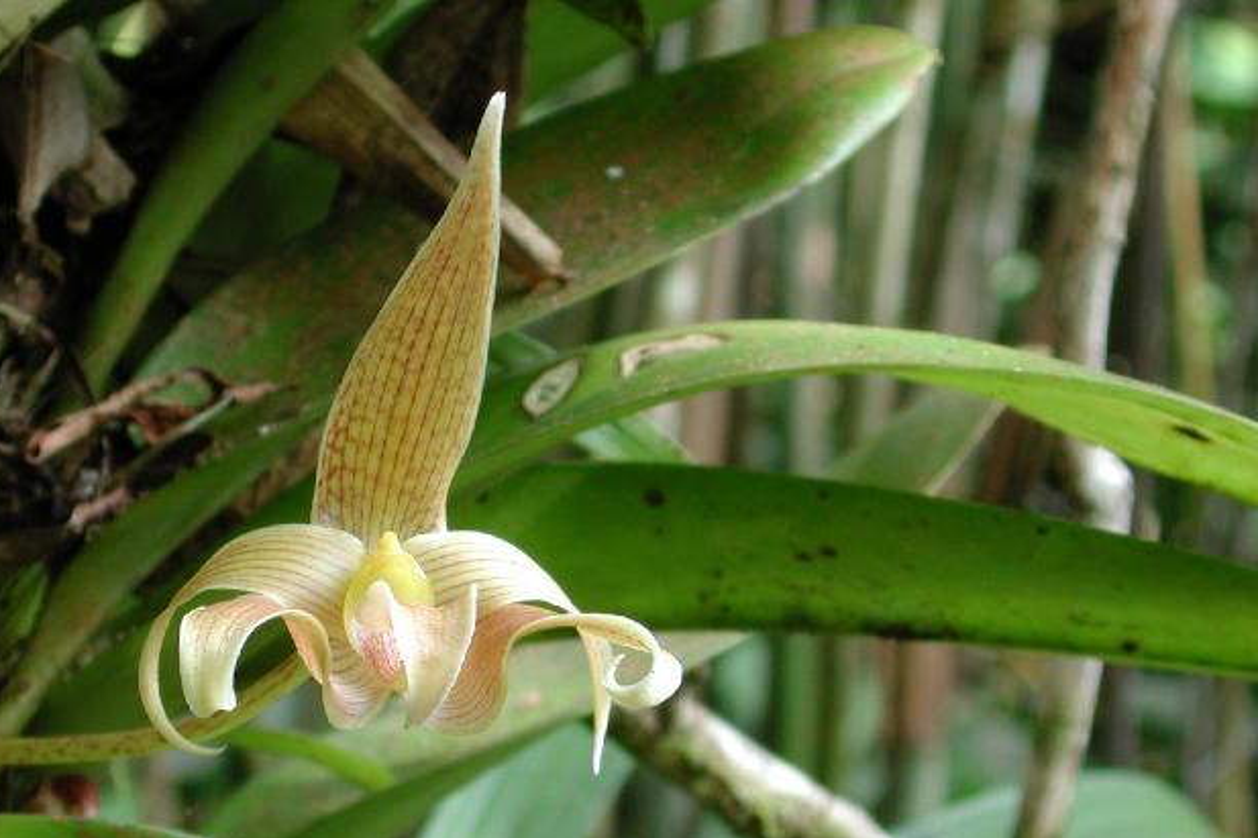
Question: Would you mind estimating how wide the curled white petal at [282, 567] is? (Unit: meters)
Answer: 0.008 m

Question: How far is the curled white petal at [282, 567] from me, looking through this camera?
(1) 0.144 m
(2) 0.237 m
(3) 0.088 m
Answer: (2)

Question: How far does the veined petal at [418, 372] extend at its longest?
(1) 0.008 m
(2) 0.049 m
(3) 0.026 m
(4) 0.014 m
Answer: (2)

